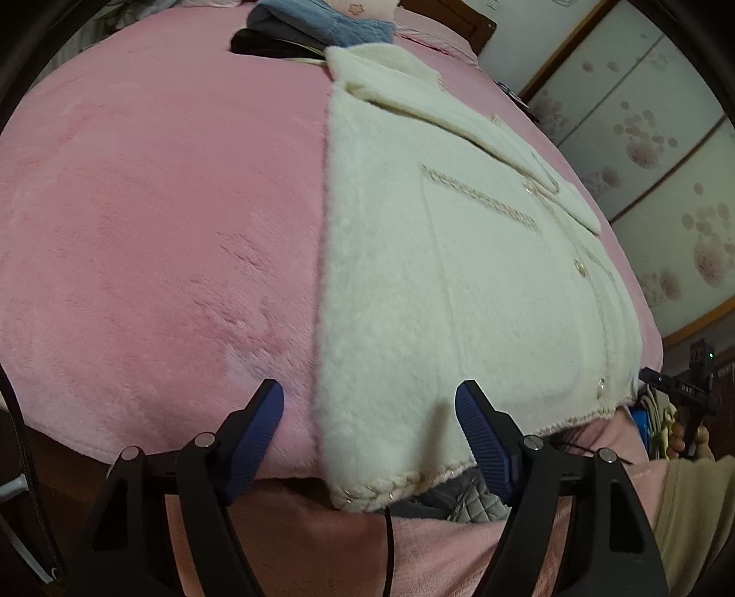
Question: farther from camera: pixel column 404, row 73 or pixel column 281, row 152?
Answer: Pixel column 404, row 73.

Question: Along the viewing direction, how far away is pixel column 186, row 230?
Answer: 12.3cm.

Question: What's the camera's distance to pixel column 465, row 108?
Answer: 39.0cm.

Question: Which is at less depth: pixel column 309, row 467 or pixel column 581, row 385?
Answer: Pixel column 309, row 467.

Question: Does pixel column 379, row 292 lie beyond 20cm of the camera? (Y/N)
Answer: N.

